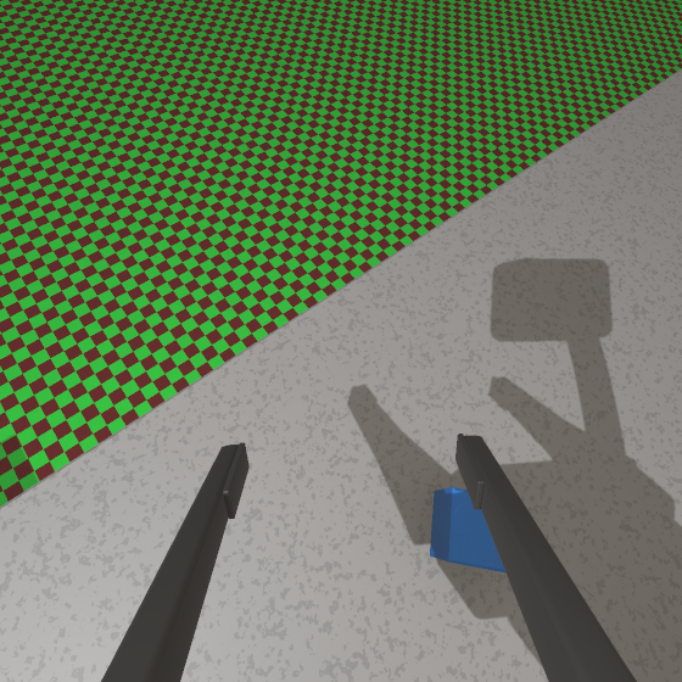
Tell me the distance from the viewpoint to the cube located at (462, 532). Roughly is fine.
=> I'd say 178 mm.
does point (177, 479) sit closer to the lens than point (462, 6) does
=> Yes
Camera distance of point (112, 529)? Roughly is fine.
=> I'd estimate 194 mm.
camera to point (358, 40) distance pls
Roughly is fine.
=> Roughly 1537 mm.
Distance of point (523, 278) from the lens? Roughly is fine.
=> 275 mm.
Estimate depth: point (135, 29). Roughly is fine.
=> It's 1454 mm away.
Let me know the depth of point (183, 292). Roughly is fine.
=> It's roughly 1039 mm from the lens.
